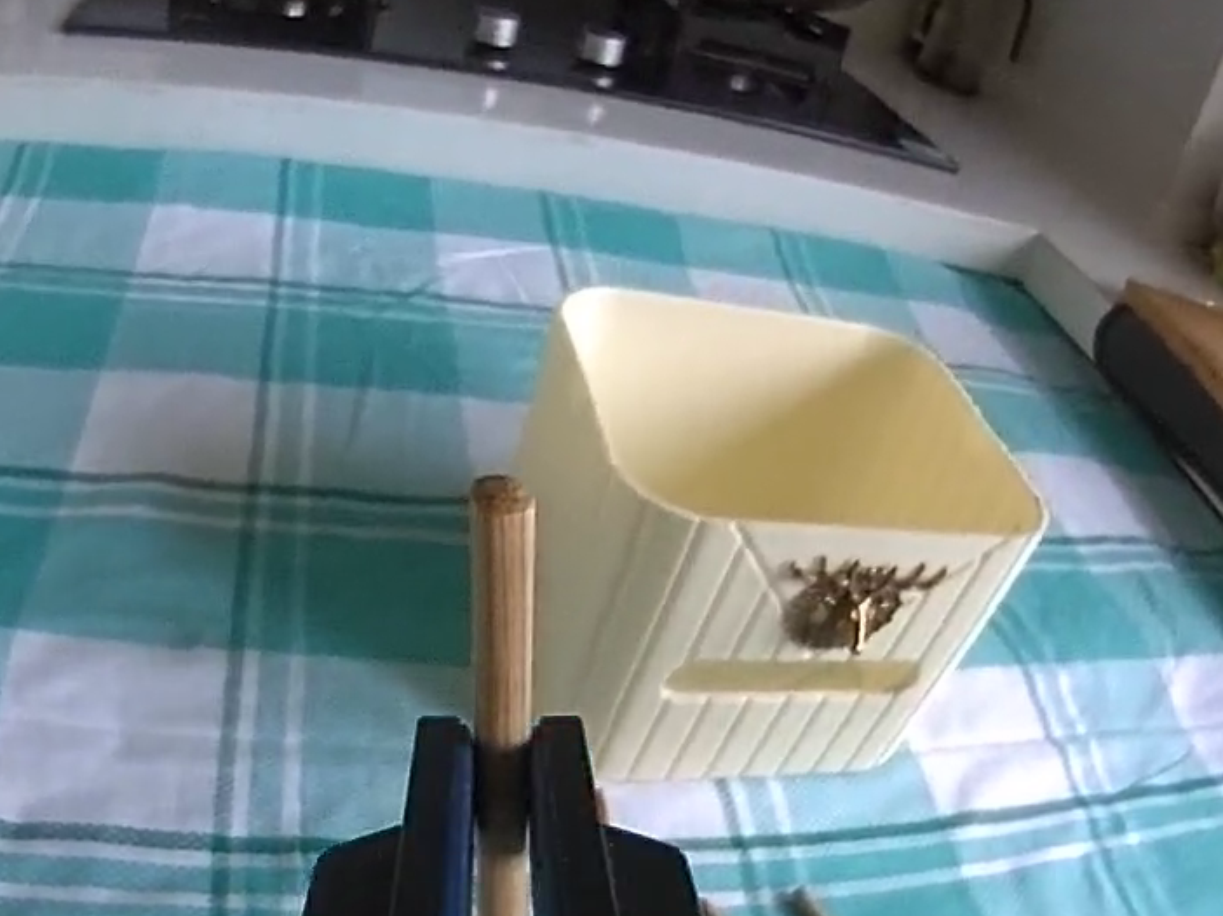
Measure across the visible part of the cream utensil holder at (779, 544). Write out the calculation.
Real span ≈ 17.7 cm
Opposite edges: (773, 310), (799, 776)
Span in the image = √((799 − 773)² + (776 − 310)²) = 467 px
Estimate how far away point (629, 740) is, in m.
0.353
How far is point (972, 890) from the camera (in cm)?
35.4
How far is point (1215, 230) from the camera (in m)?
0.907
